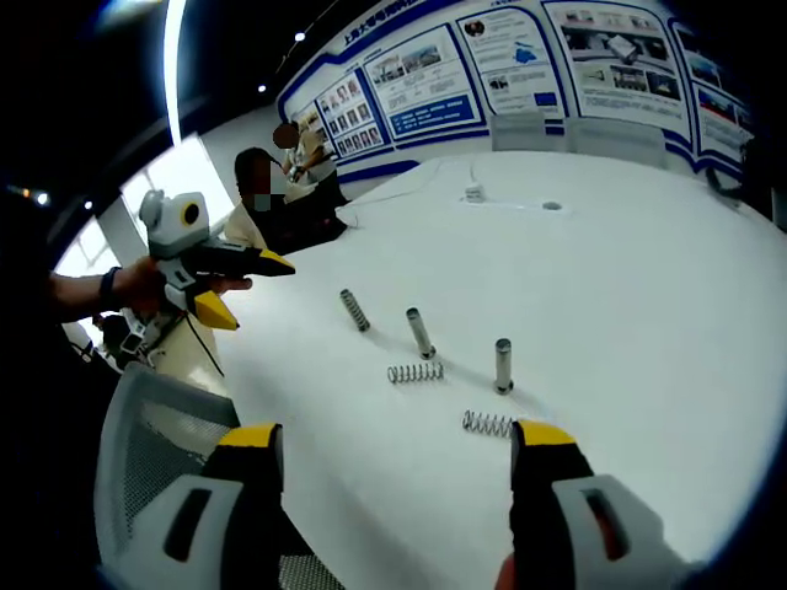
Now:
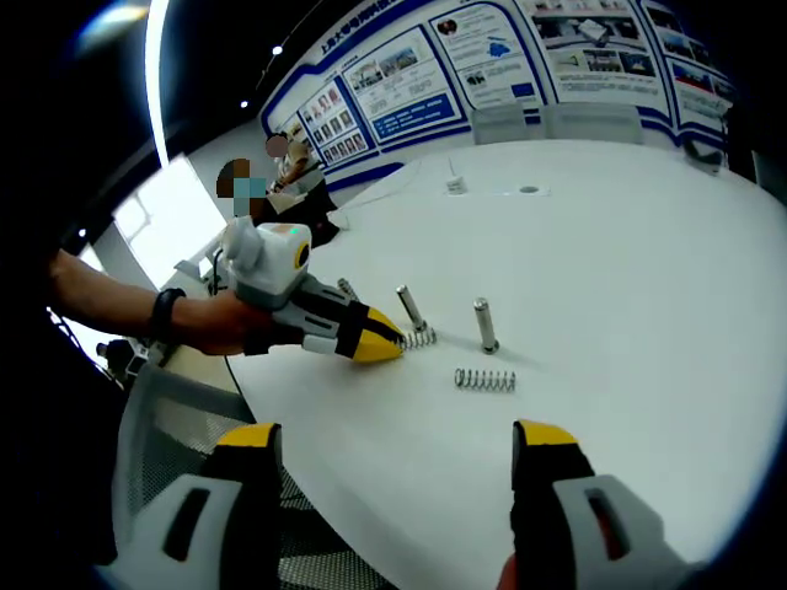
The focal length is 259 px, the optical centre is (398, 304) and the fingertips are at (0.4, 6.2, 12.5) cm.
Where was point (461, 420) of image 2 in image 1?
[466, 467]
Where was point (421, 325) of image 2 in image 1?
[429, 351]
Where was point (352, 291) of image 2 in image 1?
[356, 304]
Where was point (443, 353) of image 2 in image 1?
[451, 388]
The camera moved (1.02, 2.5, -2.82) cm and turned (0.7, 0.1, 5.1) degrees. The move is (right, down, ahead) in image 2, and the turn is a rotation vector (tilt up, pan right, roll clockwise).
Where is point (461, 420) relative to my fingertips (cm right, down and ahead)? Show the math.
Match in image 1: (466, 467)
Lens distortion: too large to triangulate
Depth by eye ≈ 18.7 cm
Right of the camera ≈ 5.0 cm
Down from the camera ≈ 9.3 cm
Offset = (right, down, depth) − fingertips = (5.0, 9.3, 18.7) − (0.4, 6.2, 12.5) = (4.6, 3.1, 6.2) cm
Between the fingers? no
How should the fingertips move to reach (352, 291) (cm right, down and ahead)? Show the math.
Match in image 1: (356, 304)
Lens distortion: small
Corrected for the turn = (356, 304) rotated by (-0.7, -0.1, -5.1) degrees = (356, 311)
Shift in y = 311 − 291 = 20 px
Pixels from centre = 311 − 304 = 7 px
Depth = (focal length × move down − pixels from centre × move ahead) / shift = (259 × 2.5 − 7 × (-2.82)) / 20 = (647.5 − (-19.74)) / 20 = 667.24 / 20 = 33.4 cm
Right of the camera = (x − centre x) × depth / focal length = (352 − 398) × 33.4 / 259 = -5.9 cm
Down from the camera = (y − centre y) × depth / focal length = (291 − 304) × 33.4 / 259 = -1.7 cm
Offset = (right, down, depth) − fingertips = (-5.9, -1.7, 33.4) − (0.4, 6.2, 12.5) = (-6.3, -7.9, 20.9) cm
Between the fingers? no
